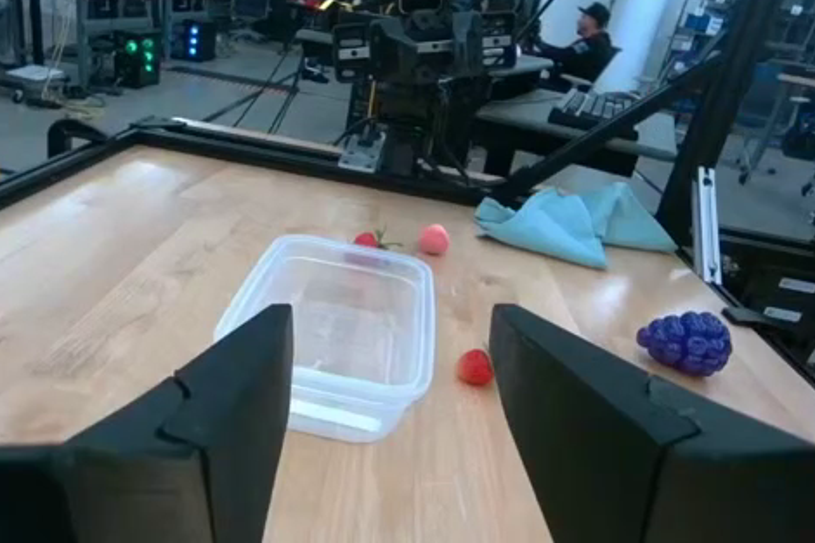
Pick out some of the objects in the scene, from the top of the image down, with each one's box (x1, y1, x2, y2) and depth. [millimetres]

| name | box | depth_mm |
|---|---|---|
| black computer tower | [172, 19, 217, 62] | 3909 |
| black computer tower | [114, 33, 163, 88] | 3622 |
| light blue cloth | [475, 182, 676, 269] | 648 |
| pink round fruit | [418, 224, 449, 255] | 574 |
| clear plastic container | [215, 236, 435, 442] | 443 |
| purple toy grapes | [636, 312, 732, 376] | 423 |
| red strawberry | [456, 349, 494, 387] | 384 |

